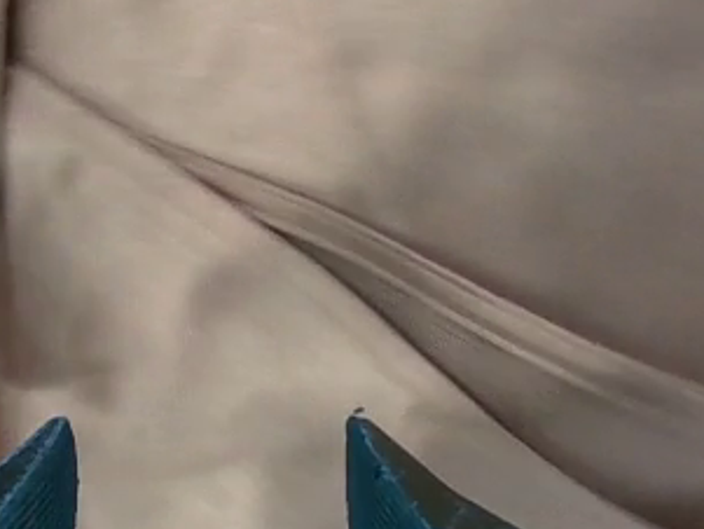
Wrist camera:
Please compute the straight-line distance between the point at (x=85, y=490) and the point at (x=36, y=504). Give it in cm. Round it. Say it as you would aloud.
Eleven centimetres.
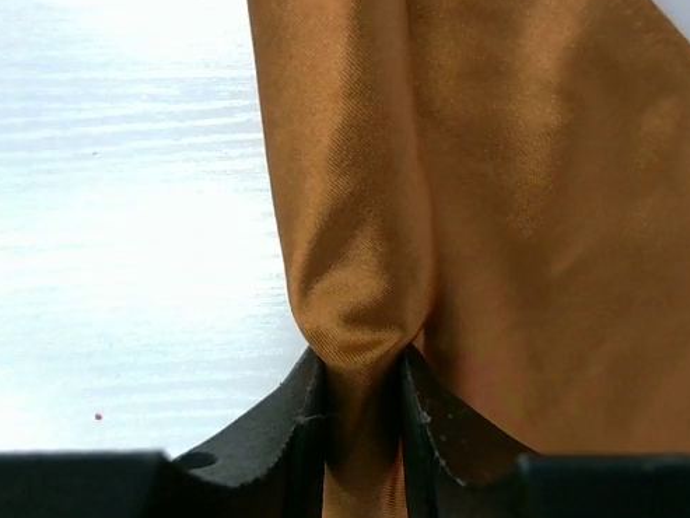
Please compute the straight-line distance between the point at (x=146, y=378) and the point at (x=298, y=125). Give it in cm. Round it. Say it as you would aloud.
Nine centimetres.
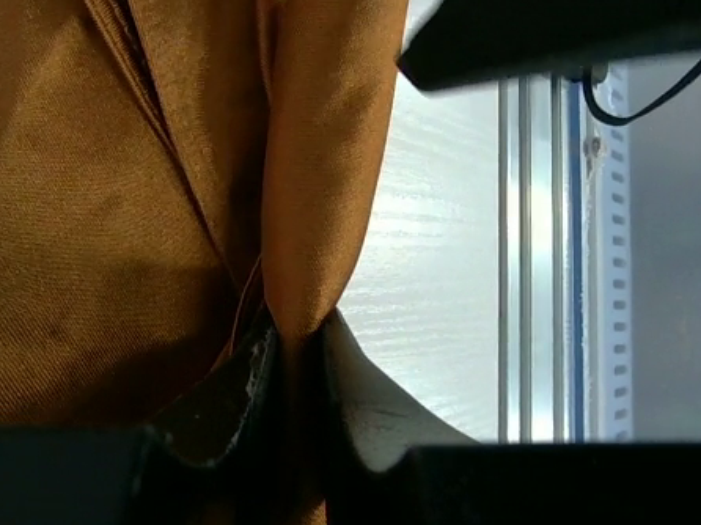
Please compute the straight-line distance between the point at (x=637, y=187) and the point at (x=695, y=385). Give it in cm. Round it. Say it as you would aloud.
Sixteen centimetres.
